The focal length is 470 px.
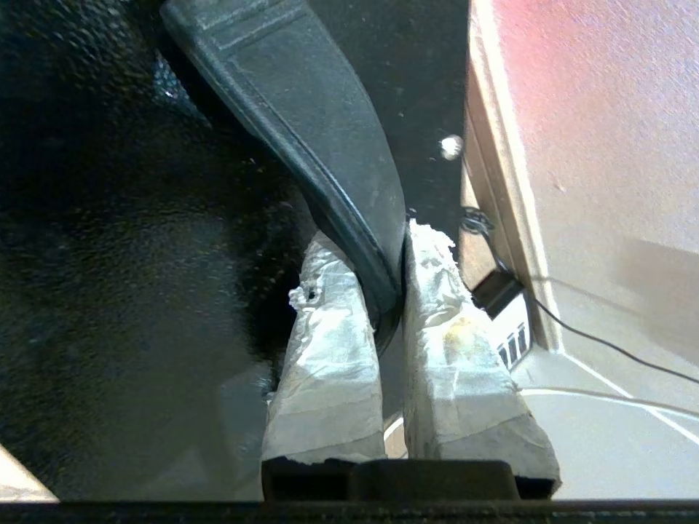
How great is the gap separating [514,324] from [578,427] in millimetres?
212

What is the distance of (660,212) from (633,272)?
0.10 meters

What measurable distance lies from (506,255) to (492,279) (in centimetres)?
4.4

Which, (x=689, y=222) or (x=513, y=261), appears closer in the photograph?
(x=689, y=222)

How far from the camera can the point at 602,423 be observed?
2.394 feet

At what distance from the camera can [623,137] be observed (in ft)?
1.21

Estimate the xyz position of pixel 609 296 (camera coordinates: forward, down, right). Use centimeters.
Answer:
(55.2, 4.1, 30.5)

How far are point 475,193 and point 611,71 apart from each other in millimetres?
258

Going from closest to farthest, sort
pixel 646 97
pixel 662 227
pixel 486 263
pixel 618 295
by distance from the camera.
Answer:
pixel 646 97
pixel 662 227
pixel 618 295
pixel 486 263

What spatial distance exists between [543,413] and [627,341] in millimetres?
226

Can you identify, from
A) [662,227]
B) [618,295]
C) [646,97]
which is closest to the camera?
[646,97]

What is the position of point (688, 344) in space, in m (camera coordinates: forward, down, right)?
(0.511, 0.090, 0.369)

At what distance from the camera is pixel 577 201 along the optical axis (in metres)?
0.47

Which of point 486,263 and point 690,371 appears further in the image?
point 486,263

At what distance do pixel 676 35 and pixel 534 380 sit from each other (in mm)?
633

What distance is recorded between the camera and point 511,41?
1.226ft

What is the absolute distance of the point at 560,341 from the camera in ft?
2.47

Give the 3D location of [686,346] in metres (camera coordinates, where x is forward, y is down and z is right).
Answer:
(0.519, 0.094, 0.373)

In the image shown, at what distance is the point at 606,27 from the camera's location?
0.31 meters

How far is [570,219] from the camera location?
49.5 centimetres

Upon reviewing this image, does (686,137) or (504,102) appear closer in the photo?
(686,137)

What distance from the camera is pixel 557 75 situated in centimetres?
36.8

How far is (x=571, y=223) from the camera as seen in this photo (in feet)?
1.63
